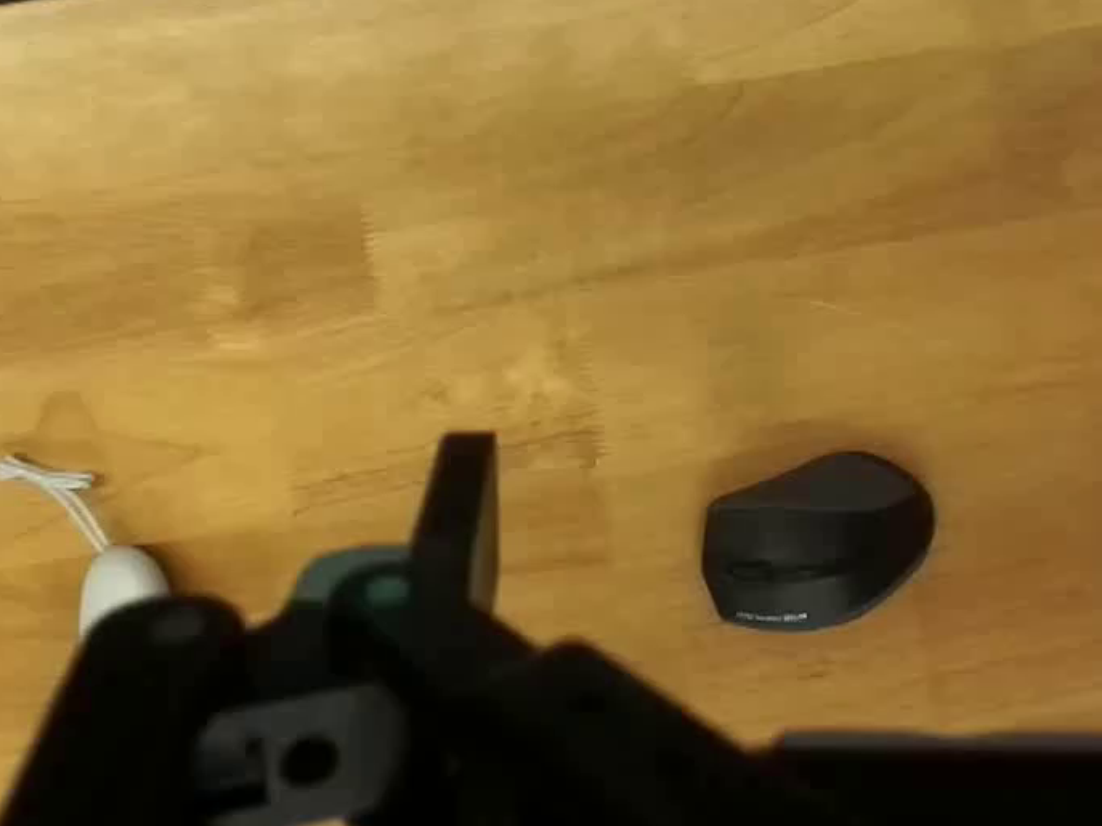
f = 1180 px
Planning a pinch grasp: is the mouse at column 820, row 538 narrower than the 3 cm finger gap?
No
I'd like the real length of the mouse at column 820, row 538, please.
About 10.3 cm
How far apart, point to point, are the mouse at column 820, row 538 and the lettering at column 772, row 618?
About 4.1 cm
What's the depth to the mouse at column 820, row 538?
About 48.9 cm
